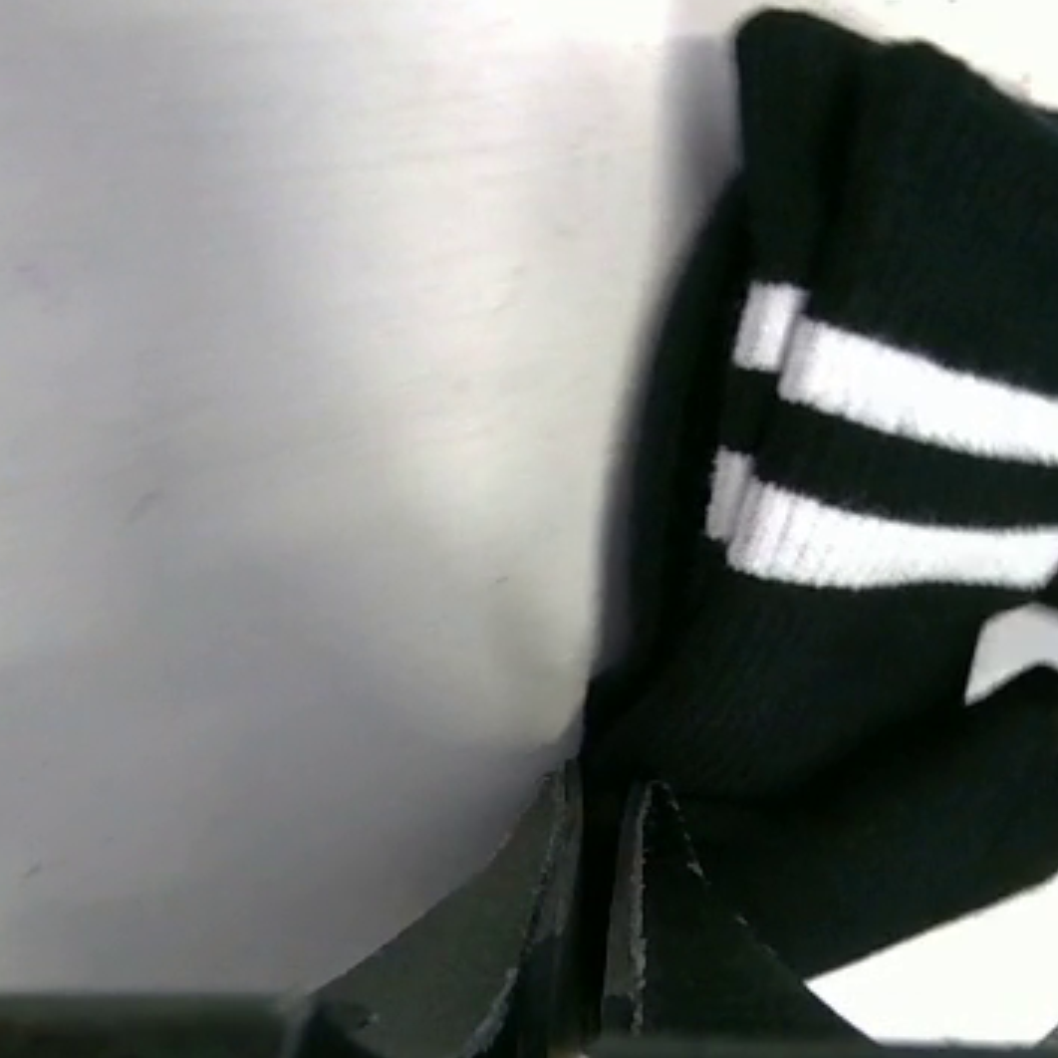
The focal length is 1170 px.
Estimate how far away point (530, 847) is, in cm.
11.6
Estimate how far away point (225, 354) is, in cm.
10.6
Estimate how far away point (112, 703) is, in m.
0.11
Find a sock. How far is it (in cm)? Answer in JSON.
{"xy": [966, 330], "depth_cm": 14.0}
